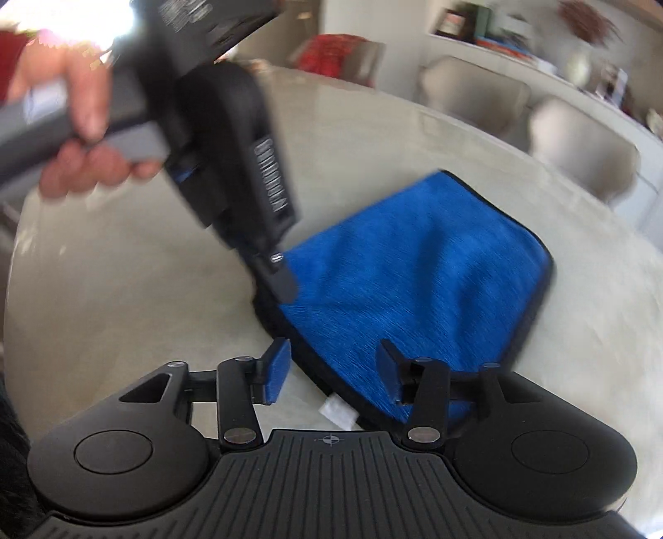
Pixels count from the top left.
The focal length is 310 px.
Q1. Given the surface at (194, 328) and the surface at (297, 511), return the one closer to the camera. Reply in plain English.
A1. the surface at (297, 511)

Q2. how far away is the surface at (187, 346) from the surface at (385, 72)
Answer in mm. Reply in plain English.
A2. approx 1680 millimeters

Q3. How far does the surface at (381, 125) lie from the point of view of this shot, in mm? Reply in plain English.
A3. It's 512 millimeters away.

